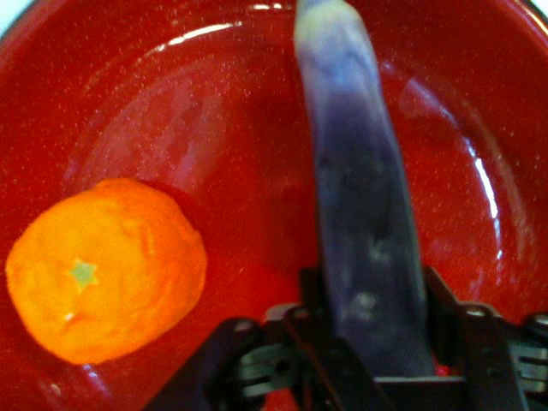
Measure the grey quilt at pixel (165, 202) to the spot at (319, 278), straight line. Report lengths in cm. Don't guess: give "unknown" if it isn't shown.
unknown
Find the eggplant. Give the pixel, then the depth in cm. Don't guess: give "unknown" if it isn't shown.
(364, 232), 15.8 centimeters
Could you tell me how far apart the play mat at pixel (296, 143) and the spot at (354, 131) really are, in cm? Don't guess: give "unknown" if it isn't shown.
unknown
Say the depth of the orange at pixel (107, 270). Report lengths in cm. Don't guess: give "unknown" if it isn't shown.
16.7
